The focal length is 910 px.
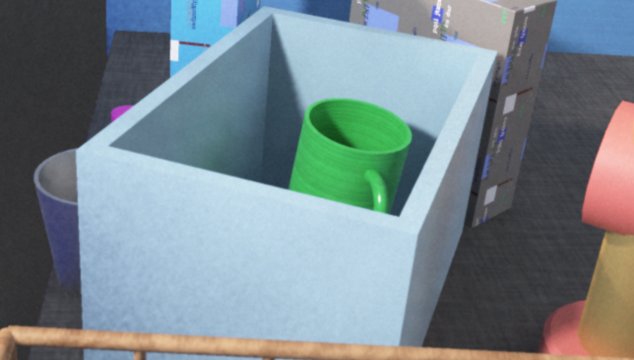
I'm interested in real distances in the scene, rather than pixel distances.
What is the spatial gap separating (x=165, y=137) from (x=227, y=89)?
106 mm

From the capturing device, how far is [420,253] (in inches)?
19.96

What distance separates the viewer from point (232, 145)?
73.5 centimetres

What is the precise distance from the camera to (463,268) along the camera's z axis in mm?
754

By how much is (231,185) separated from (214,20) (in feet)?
0.916

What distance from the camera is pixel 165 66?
1072 millimetres

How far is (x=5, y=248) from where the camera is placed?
7.566ft

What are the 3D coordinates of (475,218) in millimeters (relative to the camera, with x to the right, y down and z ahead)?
(142, 34, 809)

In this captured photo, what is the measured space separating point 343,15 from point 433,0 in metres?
0.425

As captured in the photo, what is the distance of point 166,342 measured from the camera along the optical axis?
325 millimetres

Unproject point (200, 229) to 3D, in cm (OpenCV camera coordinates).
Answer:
(-6.6, 2.8, 51.3)

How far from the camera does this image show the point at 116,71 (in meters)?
1.046

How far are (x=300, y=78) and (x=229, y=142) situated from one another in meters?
0.093

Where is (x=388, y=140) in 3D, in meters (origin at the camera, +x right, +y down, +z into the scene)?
(0.055, -0.031, 0.704)

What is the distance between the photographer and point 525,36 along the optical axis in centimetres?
74.0

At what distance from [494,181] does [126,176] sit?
396mm

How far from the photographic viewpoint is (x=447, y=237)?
2.168 ft
